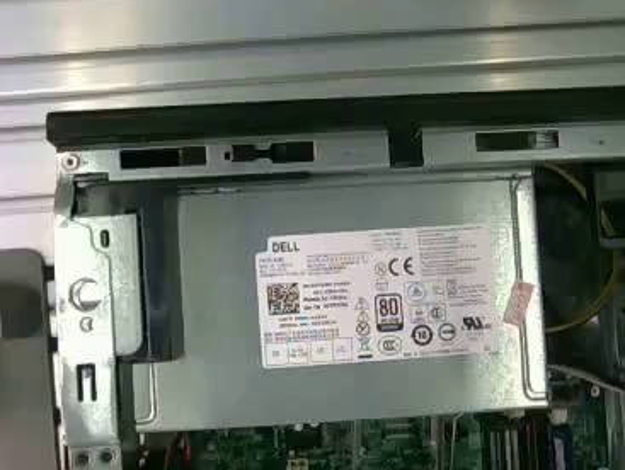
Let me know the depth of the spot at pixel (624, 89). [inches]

9in

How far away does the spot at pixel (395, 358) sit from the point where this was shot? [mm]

220mm

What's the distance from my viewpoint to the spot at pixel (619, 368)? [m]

0.37m

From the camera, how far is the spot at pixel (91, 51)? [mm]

386mm

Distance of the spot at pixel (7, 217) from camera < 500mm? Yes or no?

Yes

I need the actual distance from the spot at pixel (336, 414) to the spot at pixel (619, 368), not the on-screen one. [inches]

9in

